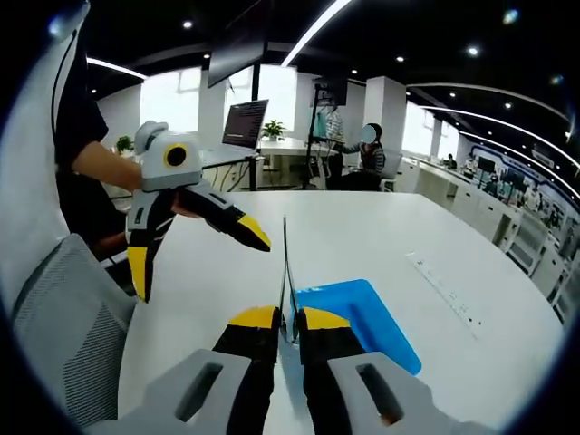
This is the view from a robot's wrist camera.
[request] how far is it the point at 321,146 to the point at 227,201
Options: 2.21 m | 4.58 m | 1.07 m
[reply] 2.21 m
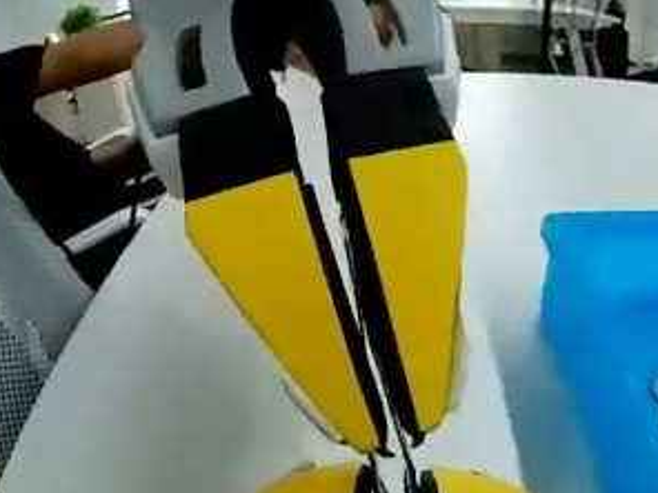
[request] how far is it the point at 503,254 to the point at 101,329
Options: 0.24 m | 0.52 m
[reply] 0.24 m
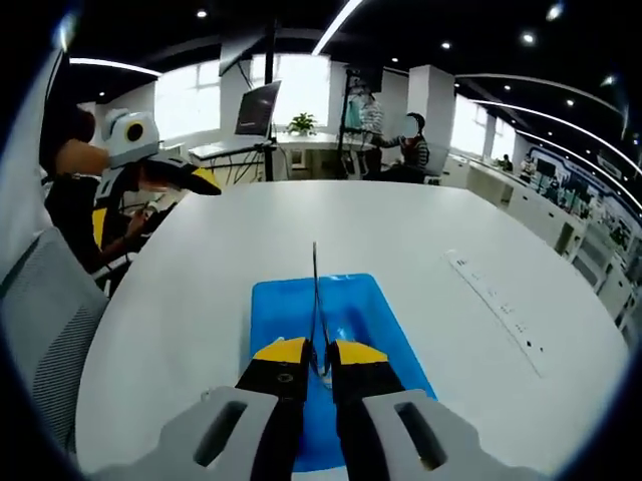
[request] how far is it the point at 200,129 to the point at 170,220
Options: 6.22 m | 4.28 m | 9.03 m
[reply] 4.28 m
